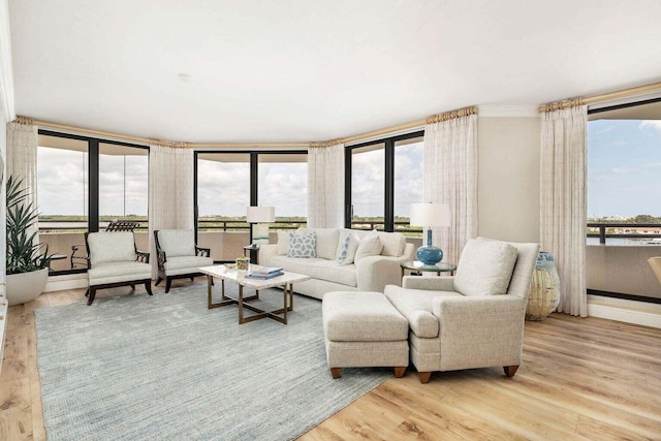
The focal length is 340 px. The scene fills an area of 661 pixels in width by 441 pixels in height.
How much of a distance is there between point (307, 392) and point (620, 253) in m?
4.22

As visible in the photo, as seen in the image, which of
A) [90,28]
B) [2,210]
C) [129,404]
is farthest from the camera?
[2,210]

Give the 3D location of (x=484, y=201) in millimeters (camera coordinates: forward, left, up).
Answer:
(4305, -1977, 238)

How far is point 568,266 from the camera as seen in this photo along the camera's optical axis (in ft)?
12.6

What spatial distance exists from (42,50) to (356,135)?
4067mm

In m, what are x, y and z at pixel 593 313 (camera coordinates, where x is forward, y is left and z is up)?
(3.78, -2.95, -1.04)

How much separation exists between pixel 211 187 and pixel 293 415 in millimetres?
5529

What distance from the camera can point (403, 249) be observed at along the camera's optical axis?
426cm

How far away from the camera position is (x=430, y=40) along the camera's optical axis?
2.60 m

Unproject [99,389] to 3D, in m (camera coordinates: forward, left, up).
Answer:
(2.12, 1.46, -1.07)

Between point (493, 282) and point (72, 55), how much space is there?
3808 millimetres

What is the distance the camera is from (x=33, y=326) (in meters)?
3.34

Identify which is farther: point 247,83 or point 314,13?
point 247,83

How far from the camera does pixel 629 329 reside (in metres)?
3.33

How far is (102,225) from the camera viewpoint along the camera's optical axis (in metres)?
5.86

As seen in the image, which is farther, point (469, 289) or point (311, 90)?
point (311, 90)

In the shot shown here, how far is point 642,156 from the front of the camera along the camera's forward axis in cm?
387

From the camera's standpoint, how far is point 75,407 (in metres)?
1.93

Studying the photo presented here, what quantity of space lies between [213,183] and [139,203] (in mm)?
1352

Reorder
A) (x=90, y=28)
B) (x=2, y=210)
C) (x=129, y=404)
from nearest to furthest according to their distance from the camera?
(x=129, y=404)
(x=90, y=28)
(x=2, y=210)

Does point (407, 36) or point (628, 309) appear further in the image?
point (628, 309)

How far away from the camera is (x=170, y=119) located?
4715 mm

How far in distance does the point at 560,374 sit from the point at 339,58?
297 centimetres
